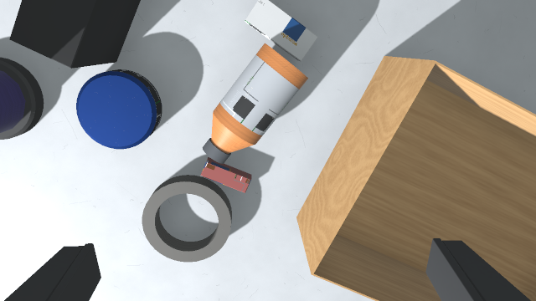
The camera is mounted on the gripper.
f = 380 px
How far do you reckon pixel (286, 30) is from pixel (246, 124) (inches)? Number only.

4.2

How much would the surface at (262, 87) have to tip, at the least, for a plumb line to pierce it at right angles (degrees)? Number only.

11

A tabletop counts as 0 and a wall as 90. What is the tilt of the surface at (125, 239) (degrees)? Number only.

0

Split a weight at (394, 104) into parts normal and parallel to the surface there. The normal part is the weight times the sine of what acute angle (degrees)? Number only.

0

